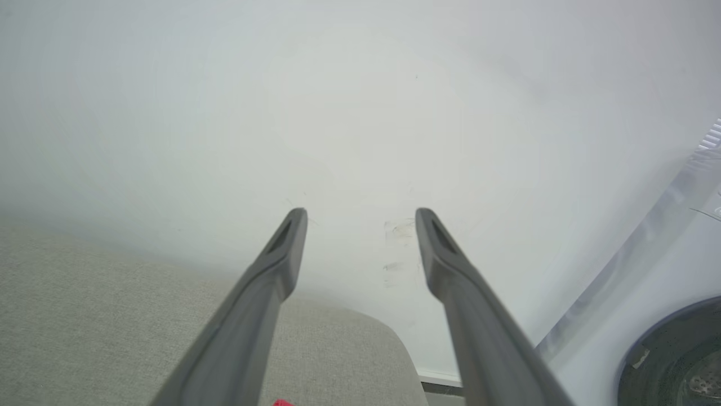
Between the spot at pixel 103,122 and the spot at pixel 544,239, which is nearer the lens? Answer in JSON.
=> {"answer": "spot at pixel 103,122"}
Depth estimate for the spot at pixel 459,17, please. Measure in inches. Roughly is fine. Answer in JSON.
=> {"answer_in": 17}
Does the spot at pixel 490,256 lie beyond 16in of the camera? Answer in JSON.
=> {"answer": true}
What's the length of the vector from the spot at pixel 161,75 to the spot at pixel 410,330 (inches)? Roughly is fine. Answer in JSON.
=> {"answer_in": 29}
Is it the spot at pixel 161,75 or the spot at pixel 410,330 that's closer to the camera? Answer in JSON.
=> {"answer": "spot at pixel 161,75"}
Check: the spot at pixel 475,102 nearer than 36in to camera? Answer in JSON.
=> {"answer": true}
